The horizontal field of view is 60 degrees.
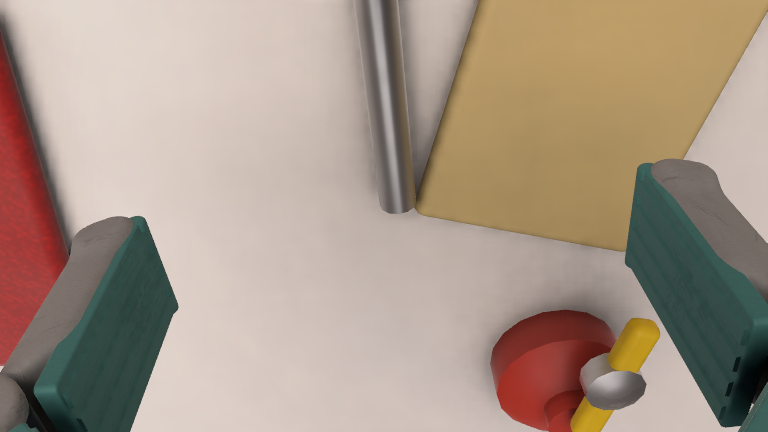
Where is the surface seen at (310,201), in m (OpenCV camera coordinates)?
(-0.025, -0.005, 0.224)

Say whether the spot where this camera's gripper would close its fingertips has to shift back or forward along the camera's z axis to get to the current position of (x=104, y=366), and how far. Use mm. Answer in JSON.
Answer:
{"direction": "back", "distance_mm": 28}

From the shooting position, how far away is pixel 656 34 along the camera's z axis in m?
0.18

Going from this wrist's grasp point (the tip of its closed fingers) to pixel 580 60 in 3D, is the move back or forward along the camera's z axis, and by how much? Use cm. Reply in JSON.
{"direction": "forward", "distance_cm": 5.3}

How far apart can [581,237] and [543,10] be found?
0.08 meters

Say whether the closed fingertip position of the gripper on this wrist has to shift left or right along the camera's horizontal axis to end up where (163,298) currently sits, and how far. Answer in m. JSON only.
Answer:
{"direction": "left", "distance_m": 0.048}

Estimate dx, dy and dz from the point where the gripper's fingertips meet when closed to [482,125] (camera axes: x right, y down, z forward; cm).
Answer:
(2.8, -3.2, 6.4)

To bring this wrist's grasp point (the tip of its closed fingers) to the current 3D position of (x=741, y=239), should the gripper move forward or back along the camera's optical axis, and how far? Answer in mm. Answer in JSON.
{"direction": "back", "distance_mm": 32}

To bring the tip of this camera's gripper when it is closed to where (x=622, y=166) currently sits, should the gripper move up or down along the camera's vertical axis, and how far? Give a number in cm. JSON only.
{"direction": "up", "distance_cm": 2.0}

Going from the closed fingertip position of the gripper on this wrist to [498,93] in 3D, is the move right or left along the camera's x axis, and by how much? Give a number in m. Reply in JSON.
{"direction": "right", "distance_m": 0.032}

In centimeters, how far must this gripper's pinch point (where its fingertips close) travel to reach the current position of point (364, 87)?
7.8

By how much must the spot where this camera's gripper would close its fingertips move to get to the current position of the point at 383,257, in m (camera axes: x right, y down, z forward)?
(-0.002, 0.011, 0.102)

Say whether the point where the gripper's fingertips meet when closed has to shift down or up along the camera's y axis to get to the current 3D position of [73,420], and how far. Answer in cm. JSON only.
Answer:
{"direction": "down", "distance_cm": 2.7}

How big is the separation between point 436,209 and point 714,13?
0.10 metres

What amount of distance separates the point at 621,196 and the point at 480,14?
79mm

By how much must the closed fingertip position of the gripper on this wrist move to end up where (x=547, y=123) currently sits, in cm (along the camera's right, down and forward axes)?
(4.8, -3.2, 6.4)

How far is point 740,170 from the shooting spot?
0.22m

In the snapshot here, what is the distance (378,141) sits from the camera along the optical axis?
19.9cm

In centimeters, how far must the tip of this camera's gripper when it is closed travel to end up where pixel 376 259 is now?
10.3

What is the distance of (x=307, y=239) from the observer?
0.763ft
